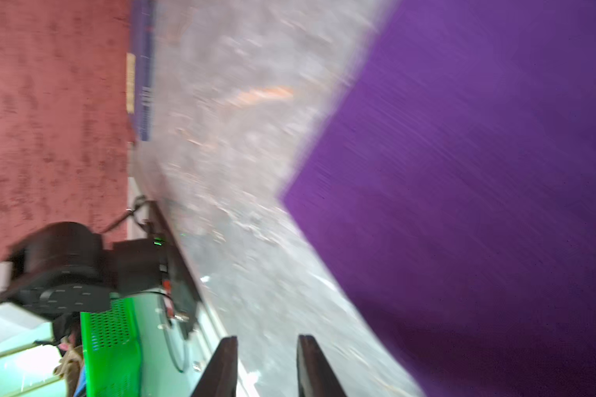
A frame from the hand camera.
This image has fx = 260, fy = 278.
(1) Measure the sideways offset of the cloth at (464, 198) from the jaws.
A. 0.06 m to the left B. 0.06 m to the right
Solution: B
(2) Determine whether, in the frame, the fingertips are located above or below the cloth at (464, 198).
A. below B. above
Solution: A
